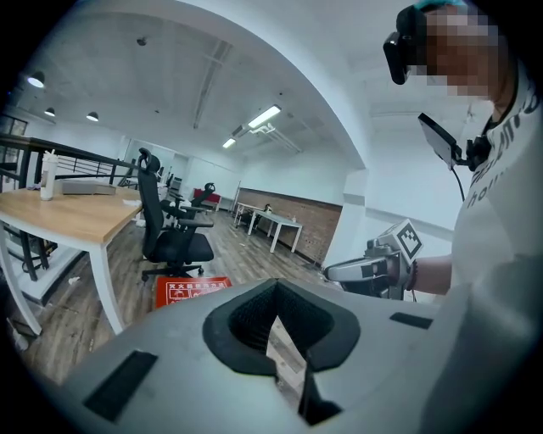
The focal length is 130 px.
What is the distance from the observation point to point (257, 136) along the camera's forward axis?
3422 millimetres

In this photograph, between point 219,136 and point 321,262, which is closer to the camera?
point 321,262

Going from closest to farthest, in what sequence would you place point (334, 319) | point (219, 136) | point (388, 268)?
point (334, 319), point (388, 268), point (219, 136)

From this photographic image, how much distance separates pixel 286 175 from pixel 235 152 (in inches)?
138.88

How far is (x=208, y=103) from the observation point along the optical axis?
287.6 cm

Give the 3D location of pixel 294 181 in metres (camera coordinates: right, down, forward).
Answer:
(0.565, -0.957, 3.484)

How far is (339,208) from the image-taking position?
252.5 centimetres

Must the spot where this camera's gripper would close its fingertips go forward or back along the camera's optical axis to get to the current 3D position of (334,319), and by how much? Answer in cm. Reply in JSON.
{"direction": "back", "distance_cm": 5.8}

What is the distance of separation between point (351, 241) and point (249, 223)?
2.973 meters

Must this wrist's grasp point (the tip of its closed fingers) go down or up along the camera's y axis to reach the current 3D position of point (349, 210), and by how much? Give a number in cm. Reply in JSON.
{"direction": "up", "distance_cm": 15.5}

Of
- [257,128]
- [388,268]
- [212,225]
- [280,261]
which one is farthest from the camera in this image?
[257,128]

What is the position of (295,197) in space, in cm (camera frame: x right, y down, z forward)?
(58.5, -50.4, 350.2)

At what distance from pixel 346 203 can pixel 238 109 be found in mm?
3811

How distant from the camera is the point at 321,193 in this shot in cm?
281.1

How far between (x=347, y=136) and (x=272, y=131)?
2110 mm

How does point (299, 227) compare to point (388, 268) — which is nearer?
point (388, 268)

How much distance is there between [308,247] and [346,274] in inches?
113.76

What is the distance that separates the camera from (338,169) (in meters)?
2.605

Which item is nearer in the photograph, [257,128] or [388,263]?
[388,263]

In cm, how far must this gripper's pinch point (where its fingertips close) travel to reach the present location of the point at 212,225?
88.6

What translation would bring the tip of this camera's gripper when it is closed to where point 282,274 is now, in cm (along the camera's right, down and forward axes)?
(11.4, 88.4, 185.0)

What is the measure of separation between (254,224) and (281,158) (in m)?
2.400

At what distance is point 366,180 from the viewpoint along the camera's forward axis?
189.7 cm

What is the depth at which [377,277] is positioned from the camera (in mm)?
166

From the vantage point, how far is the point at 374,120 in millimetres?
1751

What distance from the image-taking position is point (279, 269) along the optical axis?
6.943ft

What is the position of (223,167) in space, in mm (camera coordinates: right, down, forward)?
(-2405, -2307, 5626)
